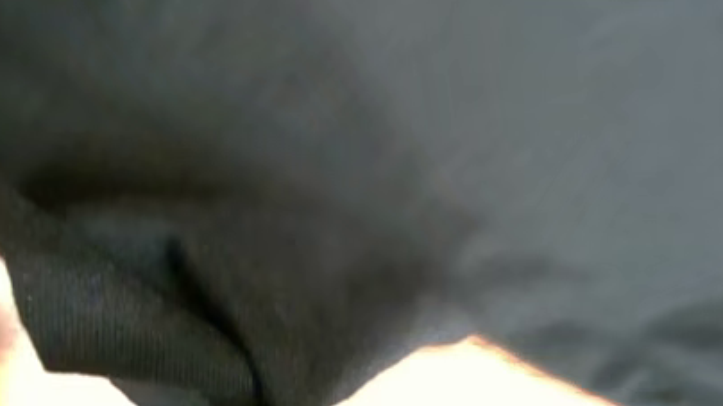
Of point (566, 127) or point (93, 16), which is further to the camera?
point (566, 127)

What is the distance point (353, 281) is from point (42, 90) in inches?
5.11

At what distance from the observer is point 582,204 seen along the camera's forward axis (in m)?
0.27

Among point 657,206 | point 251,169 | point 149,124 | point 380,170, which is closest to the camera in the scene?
point 149,124

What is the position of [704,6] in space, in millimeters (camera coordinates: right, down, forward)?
(135, -78, 248)

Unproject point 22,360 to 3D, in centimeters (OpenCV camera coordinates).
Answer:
(-11.0, 5.1, 17.6)

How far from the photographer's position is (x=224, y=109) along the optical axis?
18.3 cm

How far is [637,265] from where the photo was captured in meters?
0.30

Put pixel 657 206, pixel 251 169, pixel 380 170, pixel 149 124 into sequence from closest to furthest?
pixel 149 124 → pixel 251 169 → pixel 380 170 → pixel 657 206

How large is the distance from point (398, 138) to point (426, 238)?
48mm

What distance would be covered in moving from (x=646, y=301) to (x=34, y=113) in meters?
0.29

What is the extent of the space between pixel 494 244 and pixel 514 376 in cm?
7.7

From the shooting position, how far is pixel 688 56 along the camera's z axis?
0.26 metres

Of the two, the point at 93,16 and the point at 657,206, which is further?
the point at 657,206

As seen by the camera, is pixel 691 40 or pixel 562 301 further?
pixel 562 301

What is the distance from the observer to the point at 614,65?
0.24 m

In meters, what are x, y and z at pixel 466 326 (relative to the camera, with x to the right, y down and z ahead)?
(0.046, 0.056, 0.267)

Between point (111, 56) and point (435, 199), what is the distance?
0.13m

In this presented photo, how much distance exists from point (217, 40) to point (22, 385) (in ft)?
0.43

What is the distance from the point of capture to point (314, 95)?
19.4cm

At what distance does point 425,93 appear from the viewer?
212mm

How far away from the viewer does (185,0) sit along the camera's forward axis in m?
0.16

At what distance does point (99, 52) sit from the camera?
6.17 inches
